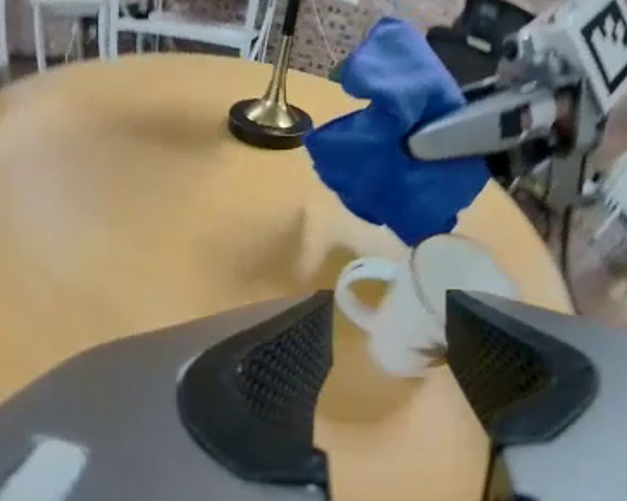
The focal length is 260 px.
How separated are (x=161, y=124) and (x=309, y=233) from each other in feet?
0.878

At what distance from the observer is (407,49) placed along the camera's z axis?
0.127 m

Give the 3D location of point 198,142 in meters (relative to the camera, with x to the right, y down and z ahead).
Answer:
(-0.157, -0.132, 0.323)

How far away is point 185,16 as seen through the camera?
4.651ft

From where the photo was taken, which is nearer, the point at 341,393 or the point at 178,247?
the point at 341,393

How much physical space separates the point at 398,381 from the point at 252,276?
0.137 m

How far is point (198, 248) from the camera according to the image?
0.228 m

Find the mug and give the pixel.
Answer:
(421, 293)

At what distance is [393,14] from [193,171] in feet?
6.980

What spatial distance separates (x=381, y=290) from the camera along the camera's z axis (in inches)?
9.34

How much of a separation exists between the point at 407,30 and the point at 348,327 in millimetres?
224

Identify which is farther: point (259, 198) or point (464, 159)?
point (259, 198)

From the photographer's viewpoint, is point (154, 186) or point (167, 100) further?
point (167, 100)

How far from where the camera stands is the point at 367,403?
0.176 m

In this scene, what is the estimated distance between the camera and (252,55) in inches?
56.45

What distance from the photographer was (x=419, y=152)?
14.2 cm

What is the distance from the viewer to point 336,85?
24.06 inches

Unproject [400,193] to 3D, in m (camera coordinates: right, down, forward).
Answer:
(0.059, -0.038, 0.169)
